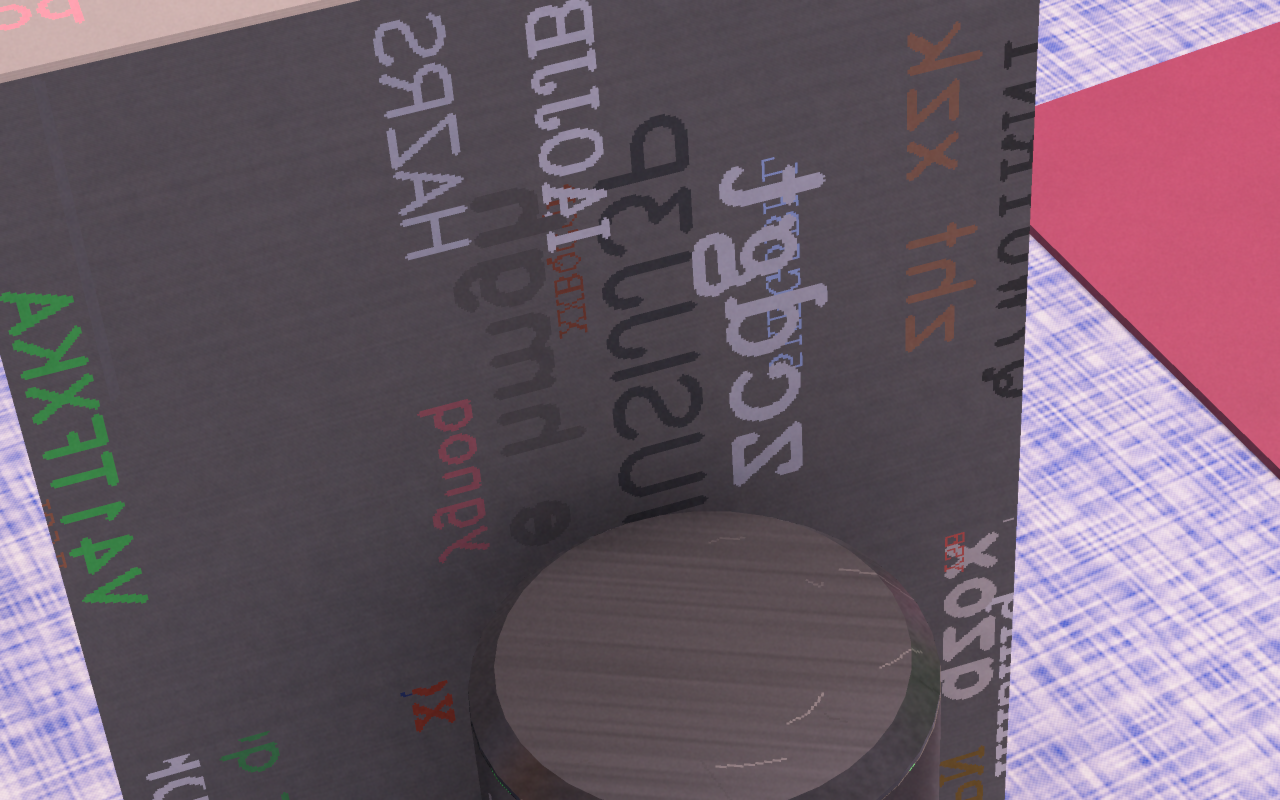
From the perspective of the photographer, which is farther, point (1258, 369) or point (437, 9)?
point (1258, 369)

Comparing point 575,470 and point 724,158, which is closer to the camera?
point 724,158

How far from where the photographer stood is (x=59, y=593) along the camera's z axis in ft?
1.872

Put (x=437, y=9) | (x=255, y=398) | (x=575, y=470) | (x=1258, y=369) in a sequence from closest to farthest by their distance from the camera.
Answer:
1. (x=437, y=9)
2. (x=255, y=398)
3. (x=575, y=470)
4. (x=1258, y=369)

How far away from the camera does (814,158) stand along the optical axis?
1.268ft

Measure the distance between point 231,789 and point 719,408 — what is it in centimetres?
9.8

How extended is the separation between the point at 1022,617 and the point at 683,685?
18.9cm

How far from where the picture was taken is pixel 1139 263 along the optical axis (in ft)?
2.061

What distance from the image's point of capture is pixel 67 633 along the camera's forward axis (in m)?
0.562

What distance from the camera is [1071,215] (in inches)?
25.32

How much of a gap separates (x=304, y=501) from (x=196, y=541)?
16 mm

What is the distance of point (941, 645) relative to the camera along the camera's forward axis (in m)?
0.461

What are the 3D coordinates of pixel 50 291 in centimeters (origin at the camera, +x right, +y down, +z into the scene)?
(-7.7, -1.4, 35.8)

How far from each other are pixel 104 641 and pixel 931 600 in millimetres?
138

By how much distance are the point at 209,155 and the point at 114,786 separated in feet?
0.692

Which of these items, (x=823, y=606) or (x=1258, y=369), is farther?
(x=1258, y=369)

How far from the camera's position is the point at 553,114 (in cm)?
36.7

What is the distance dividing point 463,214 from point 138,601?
0.077m

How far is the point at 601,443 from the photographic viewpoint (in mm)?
407

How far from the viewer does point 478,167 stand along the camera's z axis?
368 mm

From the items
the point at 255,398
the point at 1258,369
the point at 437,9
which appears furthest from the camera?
the point at 1258,369

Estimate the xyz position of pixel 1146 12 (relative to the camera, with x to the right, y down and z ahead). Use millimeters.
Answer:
(132, -101, 711)

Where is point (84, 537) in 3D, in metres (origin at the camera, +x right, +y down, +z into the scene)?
(-0.079, 0.019, 0.385)
